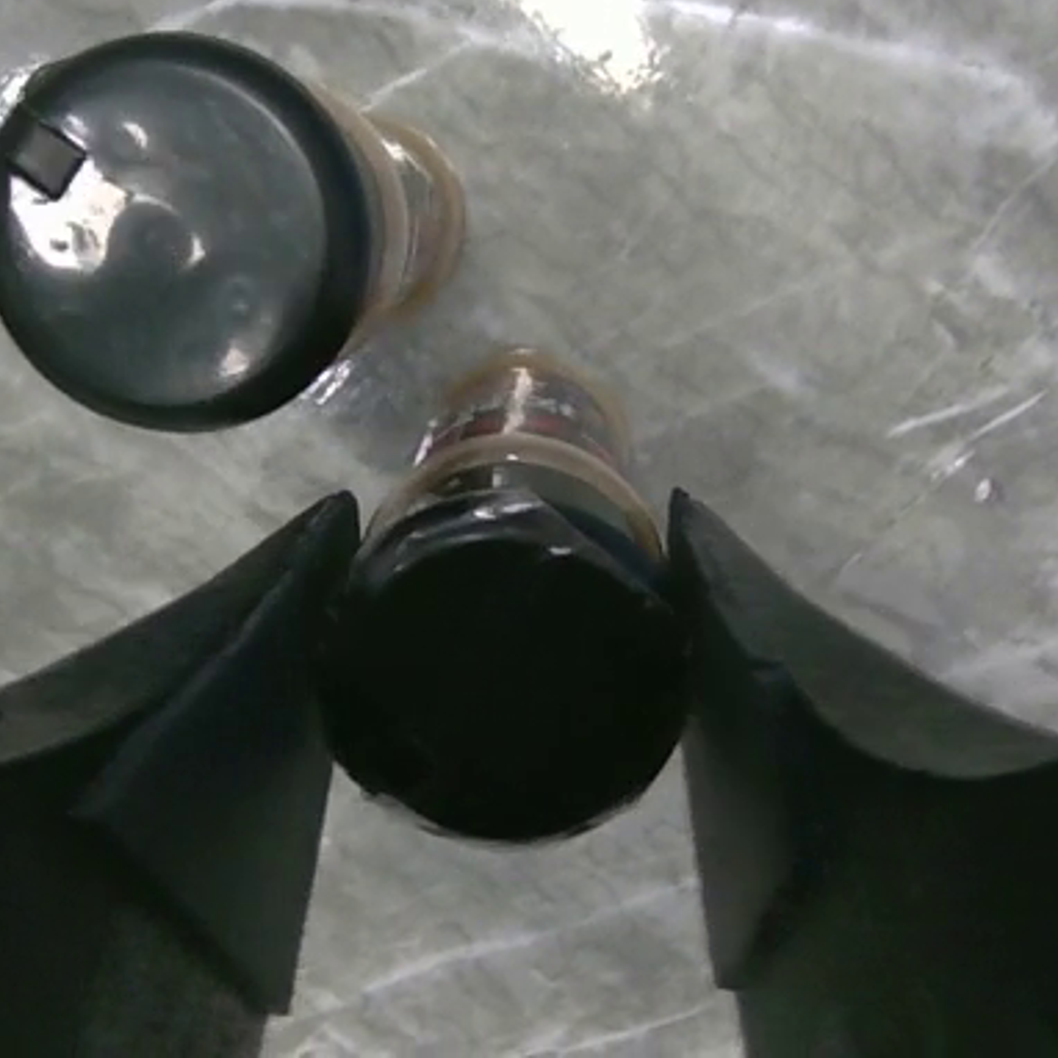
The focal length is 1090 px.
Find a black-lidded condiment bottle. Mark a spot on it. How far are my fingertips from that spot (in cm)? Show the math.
Where the fingertips would meet: pixel (509, 523), depth ≈ 14.9 cm
Black-lidded condiment bottle: pixel (203, 225), depth ≈ 10.9 cm
Ahead = object depth - fingertip depth = 10.9 - 14.9 = -4.0 cm
Right of the fingertips ≈ -2.9 cm
Down from the fingertips ≈ -3.5 cm
Total distance = √(ahead² + right² + down²) = √((-4.0)² + (-2.9)² + (-3.5)²) = 6.1 cm
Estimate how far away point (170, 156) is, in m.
0.108
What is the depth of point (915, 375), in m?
0.215
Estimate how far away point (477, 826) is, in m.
0.117
